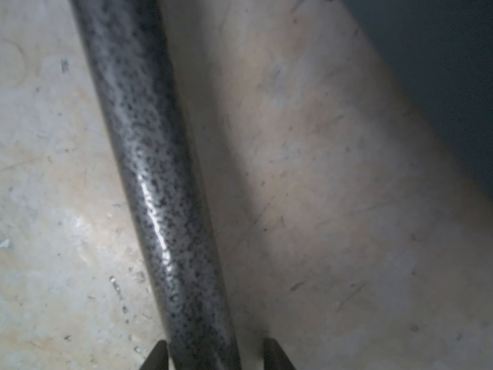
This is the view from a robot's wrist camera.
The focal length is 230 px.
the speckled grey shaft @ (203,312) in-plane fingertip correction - Left 1 centimetre / up 3 centimetres.
